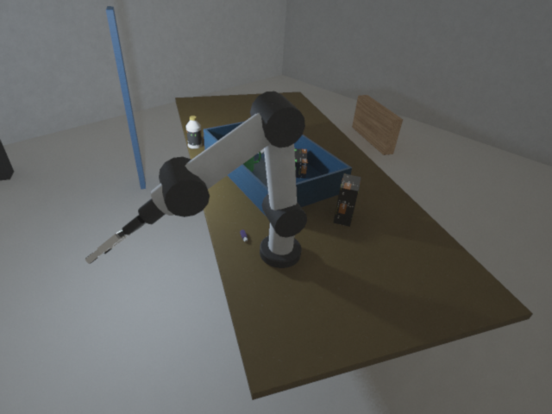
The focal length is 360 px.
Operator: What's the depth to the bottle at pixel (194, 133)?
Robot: About 1.74 m
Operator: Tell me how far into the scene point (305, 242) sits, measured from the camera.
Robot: About 1.28 m
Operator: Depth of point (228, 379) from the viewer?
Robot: About 1.67 m
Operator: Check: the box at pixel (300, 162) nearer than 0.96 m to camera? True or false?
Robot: False
